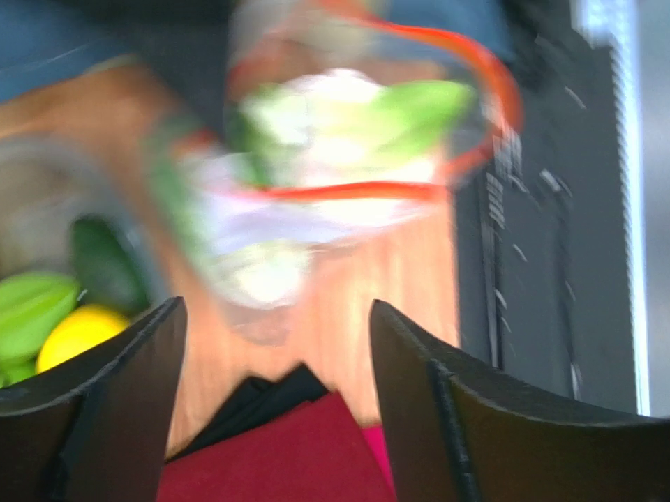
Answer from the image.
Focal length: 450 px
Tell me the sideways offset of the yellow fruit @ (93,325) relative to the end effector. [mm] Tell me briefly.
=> 152 mm left, more or less.
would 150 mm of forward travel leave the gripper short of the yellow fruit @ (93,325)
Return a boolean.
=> False
